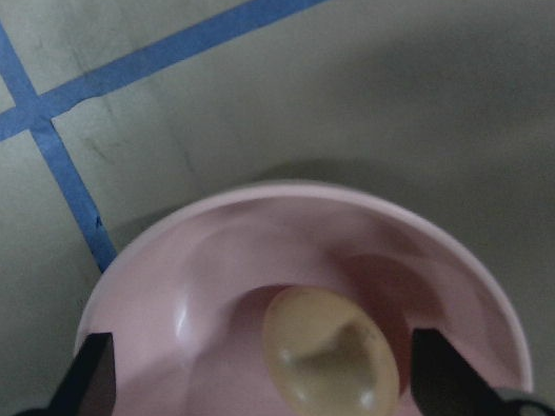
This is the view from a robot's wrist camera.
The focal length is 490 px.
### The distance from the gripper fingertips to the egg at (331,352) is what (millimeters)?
I'd put it at 26 millimeters.

